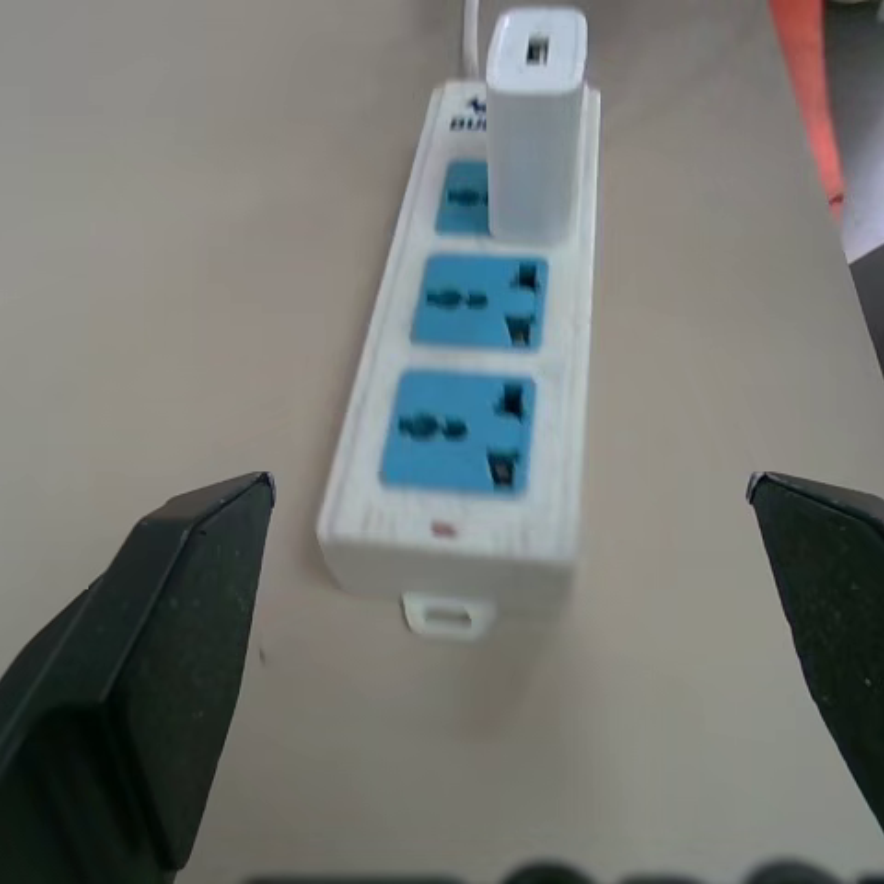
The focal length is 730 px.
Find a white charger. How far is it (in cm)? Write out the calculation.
Pixel: (538, 50)
Opposite edges: (488, 125), (581, 125)
Size in the image = 581 − 488 = 93 px
True size ≈ 2.2 cm
Depth = focal length × true size ÷ size in the image = 730 × 2.2 ÷ 93 = 17.3 cm
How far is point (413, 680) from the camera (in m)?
0.174
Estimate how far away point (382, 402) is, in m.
0.179
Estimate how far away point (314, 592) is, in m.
0.188
